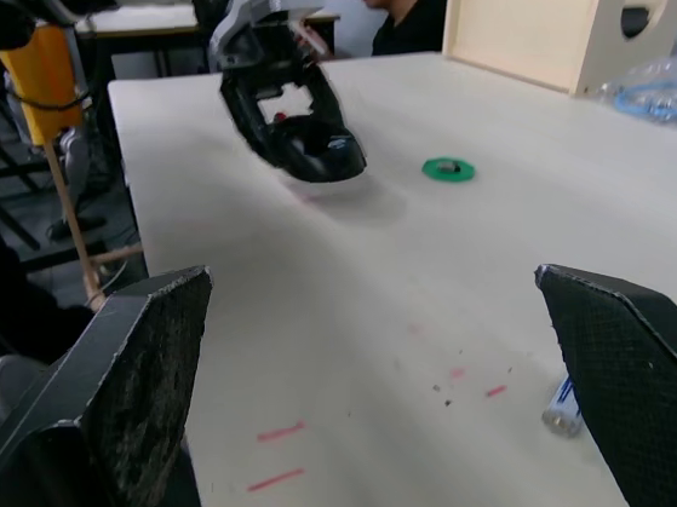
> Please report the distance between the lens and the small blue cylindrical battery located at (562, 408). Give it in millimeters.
around 200 mm
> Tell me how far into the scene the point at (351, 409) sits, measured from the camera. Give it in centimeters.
around 20.6 cm
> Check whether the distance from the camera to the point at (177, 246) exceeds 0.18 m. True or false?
true
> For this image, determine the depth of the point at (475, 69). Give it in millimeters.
around 831 mm
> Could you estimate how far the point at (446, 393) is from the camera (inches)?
around 8.4 in
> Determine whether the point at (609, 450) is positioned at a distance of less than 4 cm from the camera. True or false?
false
